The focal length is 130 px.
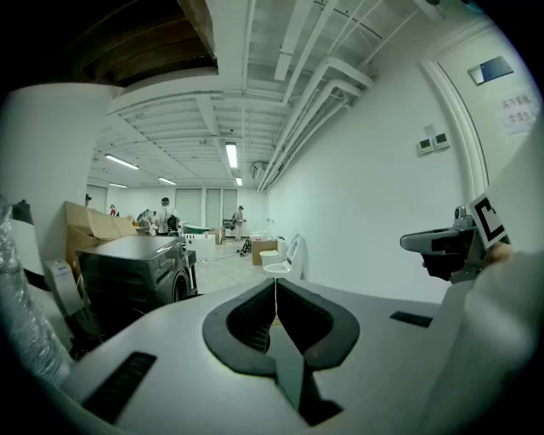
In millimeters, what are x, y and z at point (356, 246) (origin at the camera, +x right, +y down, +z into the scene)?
(783, 289, 1069)

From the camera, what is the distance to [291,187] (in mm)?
2880

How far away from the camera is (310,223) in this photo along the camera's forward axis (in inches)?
77.24

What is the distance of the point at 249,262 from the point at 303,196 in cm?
218.8

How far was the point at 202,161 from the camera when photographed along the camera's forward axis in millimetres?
3340

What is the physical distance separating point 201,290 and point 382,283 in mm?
2403

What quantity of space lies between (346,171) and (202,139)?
2.32 m

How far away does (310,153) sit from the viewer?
201.6 centimetres

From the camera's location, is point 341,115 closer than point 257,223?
Yes

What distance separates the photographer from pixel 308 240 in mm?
1981

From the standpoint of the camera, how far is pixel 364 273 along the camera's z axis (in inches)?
37.18

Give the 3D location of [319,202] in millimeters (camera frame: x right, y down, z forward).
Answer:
(653, -195, 1765)

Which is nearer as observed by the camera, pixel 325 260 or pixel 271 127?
pixel 325 260

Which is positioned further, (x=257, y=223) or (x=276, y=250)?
(x=257, y=223)

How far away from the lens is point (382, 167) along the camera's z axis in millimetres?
804

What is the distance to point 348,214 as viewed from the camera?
1.20 m

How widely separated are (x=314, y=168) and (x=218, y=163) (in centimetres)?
295.0

